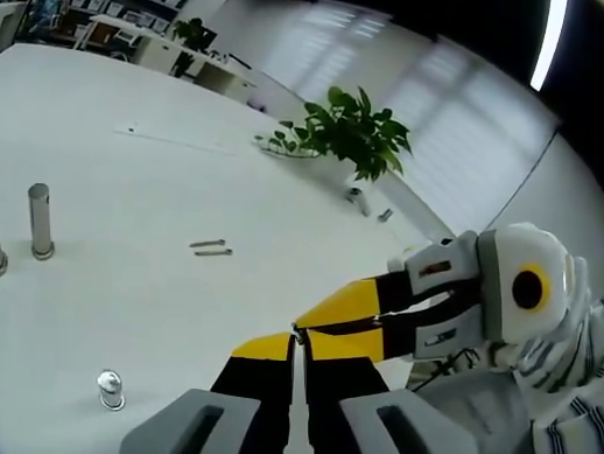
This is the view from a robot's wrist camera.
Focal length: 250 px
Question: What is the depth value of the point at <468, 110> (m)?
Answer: Around 1.917 m.

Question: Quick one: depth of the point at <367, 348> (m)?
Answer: Around 0.121 m.

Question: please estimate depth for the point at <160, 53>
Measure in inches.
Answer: Around 71.5 in.

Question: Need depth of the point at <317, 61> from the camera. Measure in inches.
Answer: Around 114.7 in.

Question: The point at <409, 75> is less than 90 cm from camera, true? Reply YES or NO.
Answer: NO.

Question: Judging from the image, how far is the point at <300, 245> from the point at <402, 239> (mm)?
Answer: Around 796 mm.

